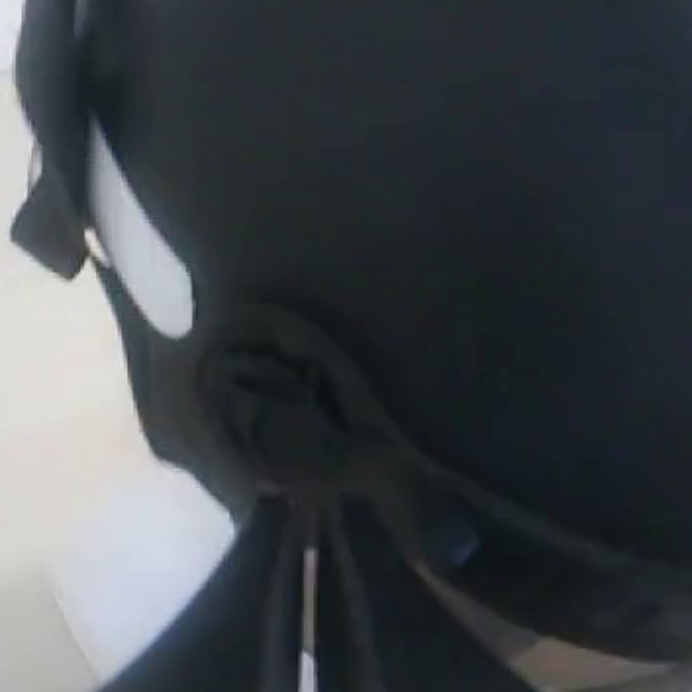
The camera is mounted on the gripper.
Straight-line range from the fingertips to the strap: 135 millimetres.
